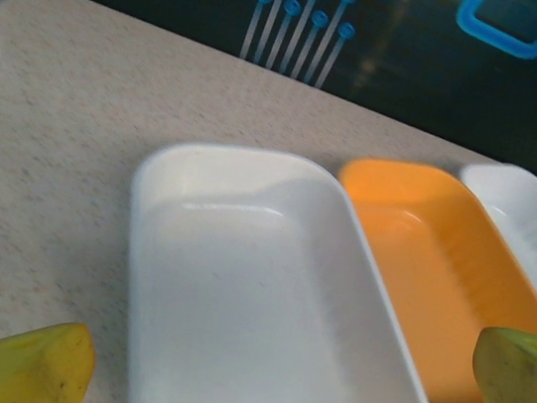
Distance from the claw tips to the orange tray @ <454, 280> is estimated at 34 centimetres.
Compared with the fingertips, the white tray @ <267, 340> sits off to the side by 1 centimetre left.
Depth-wise, along the approach, the white tray @ <267, 340> lies in front of the fingers by 14 centimetres.
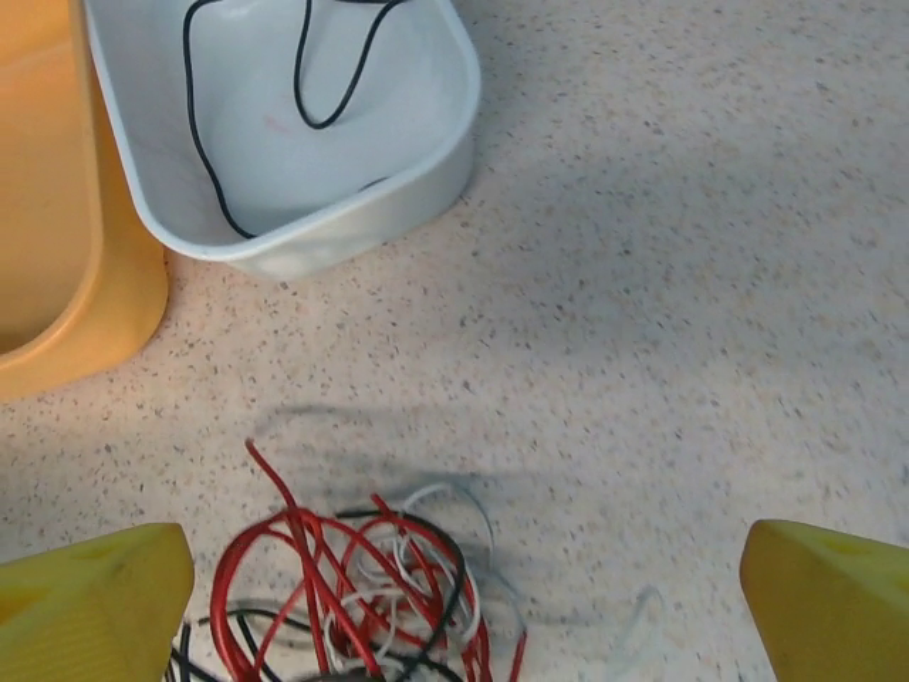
Distance from the claw tips to the orange plastic tray @ <51, 103> is estimated at 40 centimetres.
Compared with the fingertips, the white tray @ <320, 195> sits off to the side by 8 centimetres left.
Depth-wise, along the approach, the white tray @ <320, 195> lies in front of the fingers by 24 centimetres.
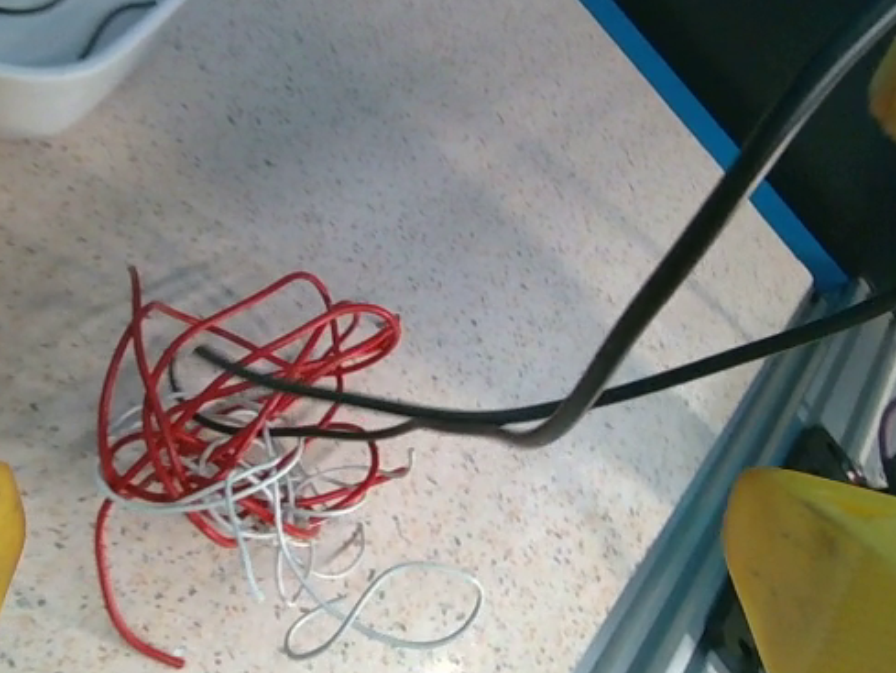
Distance from the claw tips to the white tray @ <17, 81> is estimated at 24 centimetres.
